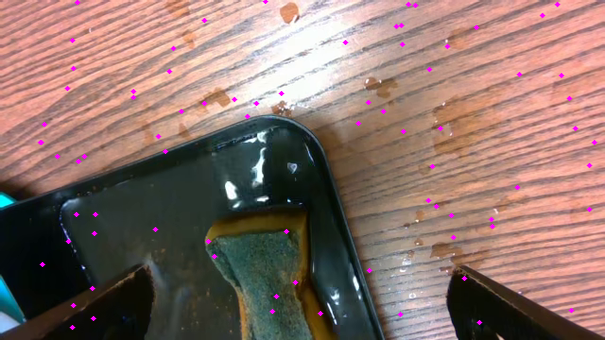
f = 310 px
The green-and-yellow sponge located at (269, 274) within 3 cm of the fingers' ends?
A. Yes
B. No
B
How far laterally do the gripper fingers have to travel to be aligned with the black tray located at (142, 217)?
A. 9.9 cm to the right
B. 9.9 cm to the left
B
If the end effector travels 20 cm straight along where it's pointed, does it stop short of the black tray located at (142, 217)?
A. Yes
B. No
B
